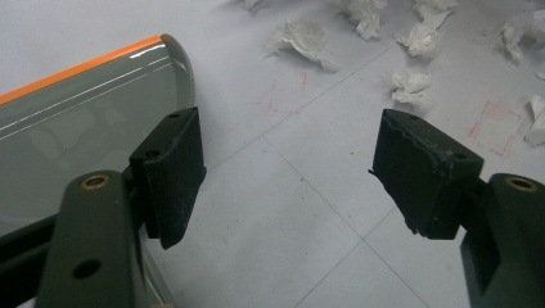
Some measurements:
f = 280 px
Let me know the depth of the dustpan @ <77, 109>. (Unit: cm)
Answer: 20.1 cm.
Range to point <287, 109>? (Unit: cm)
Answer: 20.6 cm.
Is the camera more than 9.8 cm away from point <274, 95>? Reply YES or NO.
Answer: YES.
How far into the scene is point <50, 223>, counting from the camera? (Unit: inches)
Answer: 2.7 in.
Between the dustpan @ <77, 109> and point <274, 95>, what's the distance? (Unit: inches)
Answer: 5.7 in.
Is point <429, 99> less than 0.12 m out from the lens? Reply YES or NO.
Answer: NO.
